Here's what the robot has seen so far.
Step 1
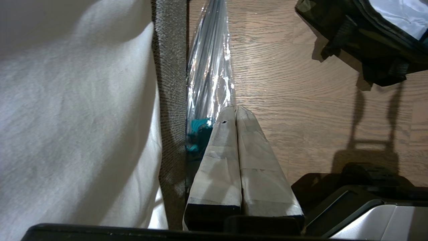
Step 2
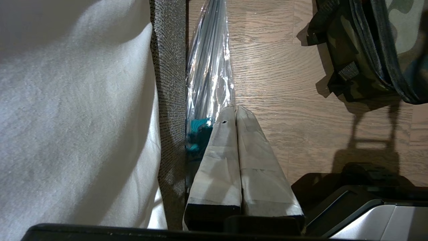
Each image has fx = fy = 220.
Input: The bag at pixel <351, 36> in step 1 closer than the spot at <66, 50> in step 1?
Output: no
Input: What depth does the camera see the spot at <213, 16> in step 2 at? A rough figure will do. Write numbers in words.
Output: five hundred seven millimetres
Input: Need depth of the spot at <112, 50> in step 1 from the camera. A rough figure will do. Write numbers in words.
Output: one hundred forty-eight millimetres
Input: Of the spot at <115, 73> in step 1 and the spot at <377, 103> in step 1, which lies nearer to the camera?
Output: the spot at <115, 73> in step 1
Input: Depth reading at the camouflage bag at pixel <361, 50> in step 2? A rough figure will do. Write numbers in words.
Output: four hundred two millimetres
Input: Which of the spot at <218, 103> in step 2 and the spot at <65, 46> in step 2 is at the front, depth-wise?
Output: the spot at <65, 46> in step 2
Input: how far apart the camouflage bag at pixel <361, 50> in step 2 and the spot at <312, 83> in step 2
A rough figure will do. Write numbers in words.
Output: one hundred fifty-two millimetres
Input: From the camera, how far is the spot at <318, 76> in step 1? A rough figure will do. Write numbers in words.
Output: five hundred forty-six millimetres
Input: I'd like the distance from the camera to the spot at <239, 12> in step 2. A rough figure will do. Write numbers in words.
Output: five hundred thirty-eight millimetres
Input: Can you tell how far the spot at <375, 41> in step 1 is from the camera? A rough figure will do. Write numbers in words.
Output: four hundred eighteen millimetres
